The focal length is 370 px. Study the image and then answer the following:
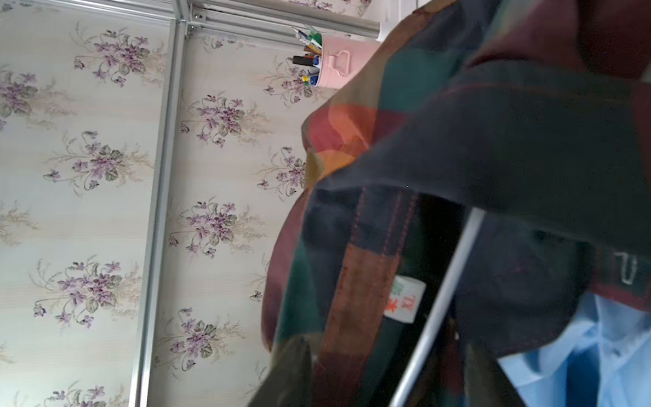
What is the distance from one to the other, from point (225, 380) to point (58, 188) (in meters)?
0.490

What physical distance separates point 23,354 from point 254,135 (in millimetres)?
548

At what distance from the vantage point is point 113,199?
33.16 inches

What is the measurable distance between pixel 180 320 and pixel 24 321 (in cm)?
25.2

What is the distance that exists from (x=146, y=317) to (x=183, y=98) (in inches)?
16.73

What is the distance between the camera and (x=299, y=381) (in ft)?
0.297

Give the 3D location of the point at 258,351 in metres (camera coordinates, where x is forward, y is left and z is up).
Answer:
(0.886, 0.134, -0.294)

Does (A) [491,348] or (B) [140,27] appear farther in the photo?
(B) [140,27]

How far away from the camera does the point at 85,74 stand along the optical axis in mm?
838

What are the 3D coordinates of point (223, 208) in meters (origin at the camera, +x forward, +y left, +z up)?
(0.885, 0.218, -0.005)

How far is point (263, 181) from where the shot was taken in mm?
905

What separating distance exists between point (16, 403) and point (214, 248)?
1.250ft

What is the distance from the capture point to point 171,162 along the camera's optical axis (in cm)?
84.1

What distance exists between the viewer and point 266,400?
8.0 centimetres

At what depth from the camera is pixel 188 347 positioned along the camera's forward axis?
2.820 feet

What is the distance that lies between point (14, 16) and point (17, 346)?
586 mm

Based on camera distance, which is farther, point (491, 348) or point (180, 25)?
point (180, 25)

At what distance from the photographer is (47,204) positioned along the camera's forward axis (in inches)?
32.32

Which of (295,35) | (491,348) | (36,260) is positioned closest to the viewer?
(491,348)

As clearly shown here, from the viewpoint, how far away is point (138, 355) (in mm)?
812

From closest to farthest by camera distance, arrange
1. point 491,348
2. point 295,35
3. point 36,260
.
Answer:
point 491,348
point 36,260
point 295,35

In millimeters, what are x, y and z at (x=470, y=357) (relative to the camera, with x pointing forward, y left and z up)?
(89, -36, -34)
